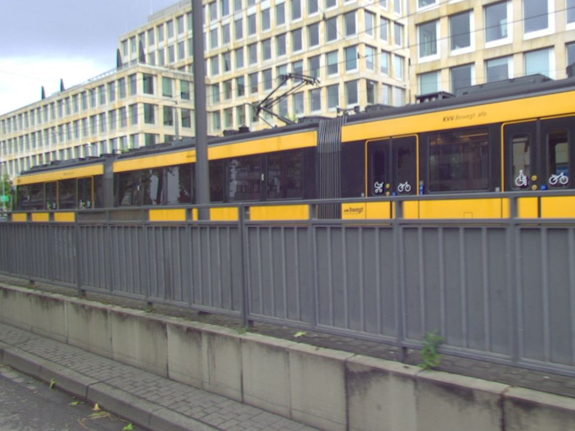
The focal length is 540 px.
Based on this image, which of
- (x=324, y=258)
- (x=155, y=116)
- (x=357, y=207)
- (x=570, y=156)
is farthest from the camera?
(x=155, y=116)

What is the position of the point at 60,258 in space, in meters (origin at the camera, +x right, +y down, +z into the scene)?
(-2.62, 0.49, 6.61)

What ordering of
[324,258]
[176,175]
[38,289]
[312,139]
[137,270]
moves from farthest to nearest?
[176,175] → [312,139] → [38,289] → [137,270] → [324,258]

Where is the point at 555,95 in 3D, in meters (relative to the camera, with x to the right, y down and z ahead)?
(5.05, -2.21, 9.75)

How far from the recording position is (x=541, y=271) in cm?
250

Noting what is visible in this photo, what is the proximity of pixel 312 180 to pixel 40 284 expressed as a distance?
27.1 feet

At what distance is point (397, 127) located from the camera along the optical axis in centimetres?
1238

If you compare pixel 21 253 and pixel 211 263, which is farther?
pixel 21 253

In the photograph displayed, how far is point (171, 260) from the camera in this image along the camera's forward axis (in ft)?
15.8

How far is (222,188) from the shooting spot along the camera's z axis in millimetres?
17662

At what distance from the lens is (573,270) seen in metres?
2.40

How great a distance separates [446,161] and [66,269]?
1039cm

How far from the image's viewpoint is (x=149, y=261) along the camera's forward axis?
16.8 feet

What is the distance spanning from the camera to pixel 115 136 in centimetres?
7460

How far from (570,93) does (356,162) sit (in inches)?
204

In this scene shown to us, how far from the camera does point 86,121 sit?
80.3 meters

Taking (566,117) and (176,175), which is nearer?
(566,117)

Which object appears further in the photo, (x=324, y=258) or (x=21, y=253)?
(x=21, y=253)

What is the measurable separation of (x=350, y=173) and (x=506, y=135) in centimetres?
409

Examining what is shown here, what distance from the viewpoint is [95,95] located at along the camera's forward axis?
257ft

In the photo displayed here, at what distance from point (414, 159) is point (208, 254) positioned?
36.6ft

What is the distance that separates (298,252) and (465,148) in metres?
10.3

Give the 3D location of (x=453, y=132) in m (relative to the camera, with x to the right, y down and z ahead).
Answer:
(3.60, -1.74, 11.35)
